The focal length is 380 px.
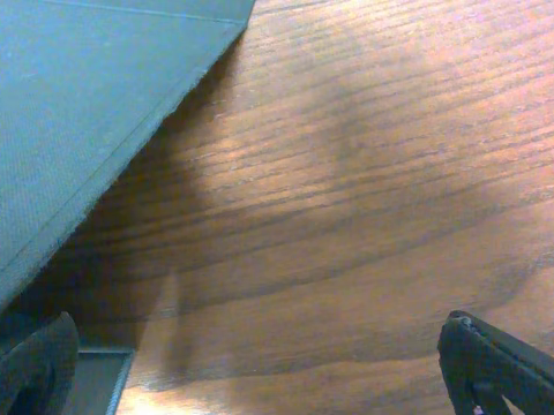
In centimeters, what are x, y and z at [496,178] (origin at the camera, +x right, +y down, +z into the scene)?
(9.3, -1.3, 16.3)

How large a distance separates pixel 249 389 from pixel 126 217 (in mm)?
90

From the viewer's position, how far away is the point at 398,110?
177 millimetres

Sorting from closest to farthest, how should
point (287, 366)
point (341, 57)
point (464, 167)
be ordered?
point (287, 366), point (464, 167), point (341, 57)

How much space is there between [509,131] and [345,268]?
97 mm

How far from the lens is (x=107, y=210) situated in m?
0.17

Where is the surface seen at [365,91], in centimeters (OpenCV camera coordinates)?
(4.2, -5.6, 18.2)

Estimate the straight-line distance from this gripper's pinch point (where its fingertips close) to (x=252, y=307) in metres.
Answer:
0.05

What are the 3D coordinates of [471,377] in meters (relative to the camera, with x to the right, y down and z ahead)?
(0.044, 0.038, 0.086)

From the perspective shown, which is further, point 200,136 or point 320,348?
point 200,136

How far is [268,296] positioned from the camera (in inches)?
5.89

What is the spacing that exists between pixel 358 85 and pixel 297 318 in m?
0.11

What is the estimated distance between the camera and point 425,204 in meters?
0.16

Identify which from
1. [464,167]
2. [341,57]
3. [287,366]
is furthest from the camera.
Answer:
[341,57]

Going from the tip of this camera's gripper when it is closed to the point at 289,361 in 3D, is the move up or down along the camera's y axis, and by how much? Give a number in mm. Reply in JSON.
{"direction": "down", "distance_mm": 23}

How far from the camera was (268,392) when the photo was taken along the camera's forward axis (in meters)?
0.14

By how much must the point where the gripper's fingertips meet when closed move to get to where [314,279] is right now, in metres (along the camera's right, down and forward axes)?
(0.020, -0.006, 0.056)

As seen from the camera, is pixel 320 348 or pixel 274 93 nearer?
pixel 320 348

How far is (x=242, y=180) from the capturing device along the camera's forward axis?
168mm

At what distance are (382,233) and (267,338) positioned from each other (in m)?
0.06

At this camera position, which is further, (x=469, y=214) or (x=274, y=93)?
(x=274, y=93)

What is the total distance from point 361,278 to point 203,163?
86 millimetres

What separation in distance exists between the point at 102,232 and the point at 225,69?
101mm

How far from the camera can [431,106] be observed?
0.18 metres

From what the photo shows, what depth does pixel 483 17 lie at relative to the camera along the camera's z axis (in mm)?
194

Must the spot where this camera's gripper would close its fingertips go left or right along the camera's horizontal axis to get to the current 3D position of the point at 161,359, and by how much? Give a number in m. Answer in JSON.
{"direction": "left", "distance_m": 0.040}

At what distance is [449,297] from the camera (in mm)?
146
